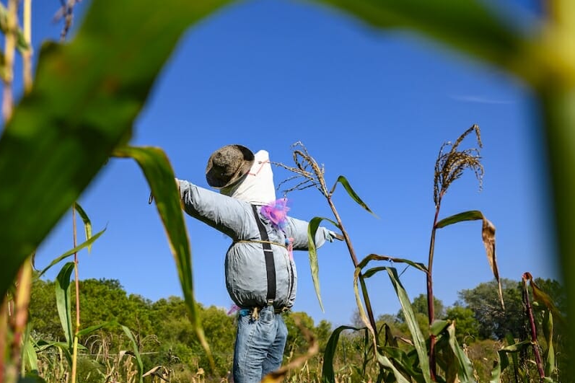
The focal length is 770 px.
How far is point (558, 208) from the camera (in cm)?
126.9
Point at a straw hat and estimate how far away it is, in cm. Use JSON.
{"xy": [229, 165], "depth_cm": 437.9}
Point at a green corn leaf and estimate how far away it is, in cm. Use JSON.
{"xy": [171, 224], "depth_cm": 152.0}
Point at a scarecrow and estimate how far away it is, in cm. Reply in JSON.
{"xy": [254, 272], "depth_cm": 398.4}
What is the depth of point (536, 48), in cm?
129.0
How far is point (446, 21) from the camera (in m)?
1.305
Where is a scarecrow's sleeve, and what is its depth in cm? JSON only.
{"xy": [214, 209], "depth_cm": 389.8}
